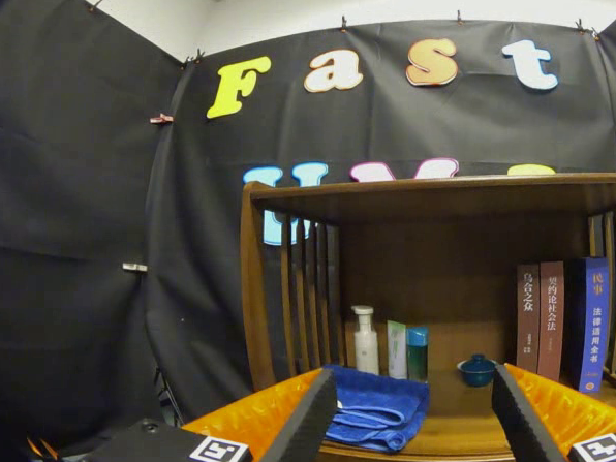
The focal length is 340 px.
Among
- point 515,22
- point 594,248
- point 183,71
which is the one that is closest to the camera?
point 594,248

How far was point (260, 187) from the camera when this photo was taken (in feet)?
1.437

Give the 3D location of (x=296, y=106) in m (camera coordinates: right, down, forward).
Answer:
(-0.077, -0.570, 1.302)

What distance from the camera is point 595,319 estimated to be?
1.161ft

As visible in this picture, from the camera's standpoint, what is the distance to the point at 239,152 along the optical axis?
1349 mm

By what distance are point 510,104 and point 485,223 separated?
707 mm

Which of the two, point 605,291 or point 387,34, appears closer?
point 605,291

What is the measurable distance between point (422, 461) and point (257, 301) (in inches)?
12.05

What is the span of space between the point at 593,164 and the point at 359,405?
1122 millimetres

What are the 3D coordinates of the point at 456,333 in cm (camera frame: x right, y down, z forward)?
(29.3, 24.7, 62.0)

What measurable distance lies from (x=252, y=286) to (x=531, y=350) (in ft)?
1.418

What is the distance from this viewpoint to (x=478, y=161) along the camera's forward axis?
99.9cm

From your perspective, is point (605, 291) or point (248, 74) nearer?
point (605, 291)

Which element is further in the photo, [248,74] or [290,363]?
[248,74]

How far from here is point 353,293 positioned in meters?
0.732

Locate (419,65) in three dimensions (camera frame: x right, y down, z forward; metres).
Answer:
(0.387, -0.755, 1.135)

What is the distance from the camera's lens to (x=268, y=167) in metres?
1.289

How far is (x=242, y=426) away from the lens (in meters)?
0.091

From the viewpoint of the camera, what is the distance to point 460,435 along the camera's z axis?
34.1 cm

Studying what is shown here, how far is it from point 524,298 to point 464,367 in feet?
0.622

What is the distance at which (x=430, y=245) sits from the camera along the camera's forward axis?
0.668m

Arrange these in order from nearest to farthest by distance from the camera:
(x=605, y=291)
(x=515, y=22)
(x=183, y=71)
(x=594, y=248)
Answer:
1. (x=605, y=291)
2. (x=594, y=248)
3. (x=515, y=22)
4. (x=183, y=71)

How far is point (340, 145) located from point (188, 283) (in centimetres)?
85.9
